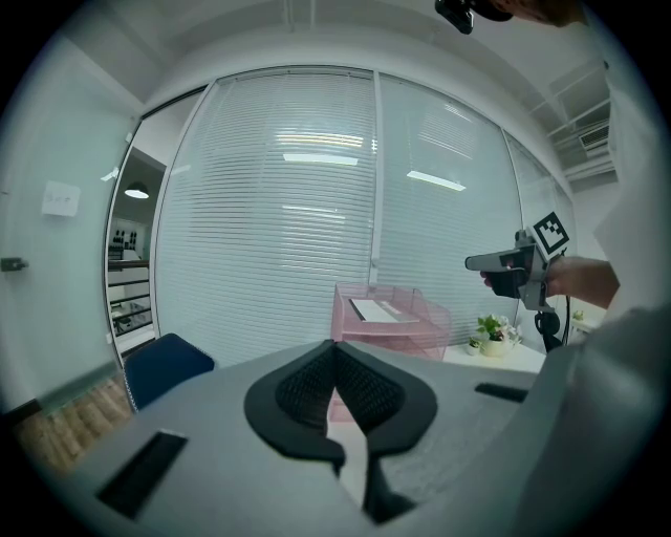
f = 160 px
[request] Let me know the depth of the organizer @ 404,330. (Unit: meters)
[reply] 0.277m
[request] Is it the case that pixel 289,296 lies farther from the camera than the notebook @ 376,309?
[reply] Yes
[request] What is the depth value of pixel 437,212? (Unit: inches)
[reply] 25.3in
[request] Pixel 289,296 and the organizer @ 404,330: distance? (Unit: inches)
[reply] 18.1in
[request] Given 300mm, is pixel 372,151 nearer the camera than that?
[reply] No
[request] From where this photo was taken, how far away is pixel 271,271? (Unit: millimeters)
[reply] 612mm
